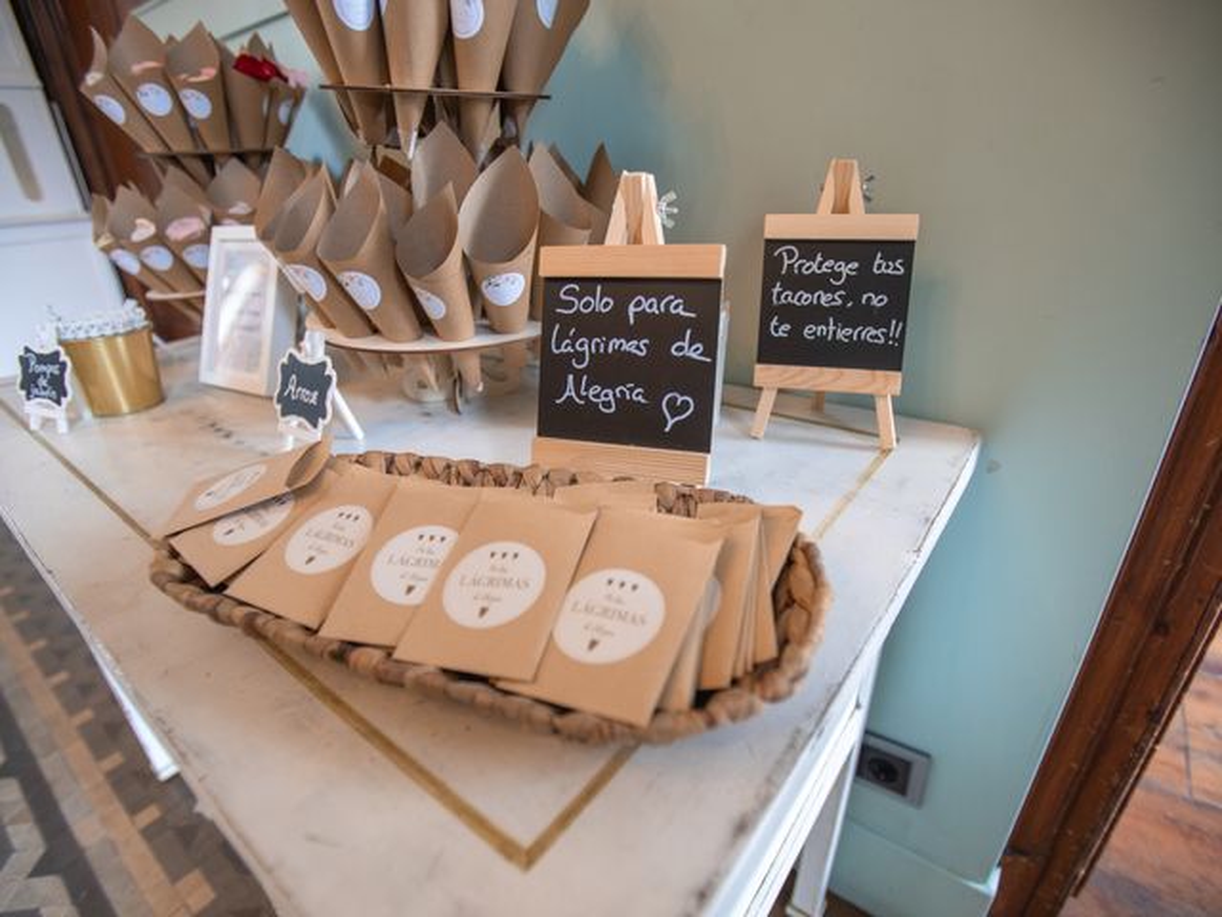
Operator: whats closer to the camera the paper bag with label at (627,614) or the black chalkboard sign on easel at (629,350)
Robot: the paper bag with label
Operator: Estimate the camera's range to the wooden easel at (831,377).
Robot: 0.611m
Operator: Longest visible extent of the paper bag with label at (627,614)?
Robot: 0.108m
Operator: How wide does the gold metal bucket at (117,371) measure?
Robot: 0.105m
Operator: narrower than 0.06m, the black chalkboard sign on easel at (629,350)? (yes/no)
Robot: no
Operator: For a two-finger grasp, how wide is the kraft paper cone at (503,239)?
Robot: 0.060m
Operator: the wooden easel at (831,377), width
Robot: 0.115m
